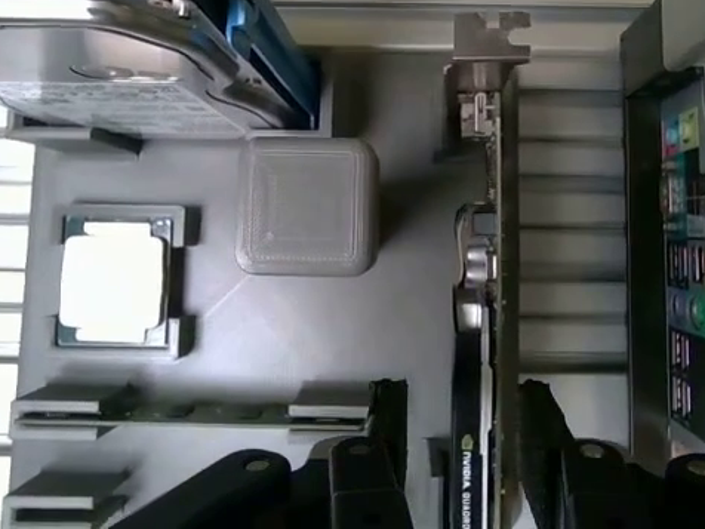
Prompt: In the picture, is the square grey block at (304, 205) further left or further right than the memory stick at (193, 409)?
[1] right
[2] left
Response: [1]

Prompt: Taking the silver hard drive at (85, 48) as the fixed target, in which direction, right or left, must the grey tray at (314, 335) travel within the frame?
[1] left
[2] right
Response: [1]

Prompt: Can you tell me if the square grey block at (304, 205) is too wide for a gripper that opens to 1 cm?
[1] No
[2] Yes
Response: [2]

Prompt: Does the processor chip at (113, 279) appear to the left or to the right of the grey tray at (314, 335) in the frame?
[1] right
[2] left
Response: [2]

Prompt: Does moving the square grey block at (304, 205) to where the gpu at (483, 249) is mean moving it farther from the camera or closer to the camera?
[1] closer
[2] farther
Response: [2]

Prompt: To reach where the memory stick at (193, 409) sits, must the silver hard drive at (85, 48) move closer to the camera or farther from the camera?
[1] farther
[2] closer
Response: [1]

